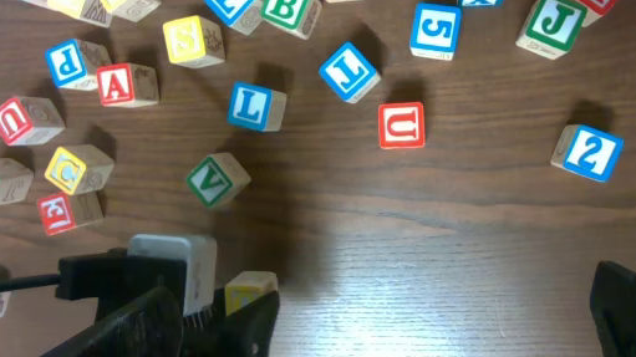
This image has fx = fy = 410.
Prompt: Along the gripper's pointing direction, would the pale yellow-faced cube located at (x=194, y=44) lie beyond a 4.3in advance?
Response: yes

Prompt: In the camera on the hand, the pale yellow-faced cube located at (x=194, y=44) is how much up or down from the gripper center line?
Response: Go 1.1in up.

Prompt: Relative to my fingertips, how far to the side is the pale yellow-faced cube located at (x=194, y=44)?
Response: It's 5.2in to the left.

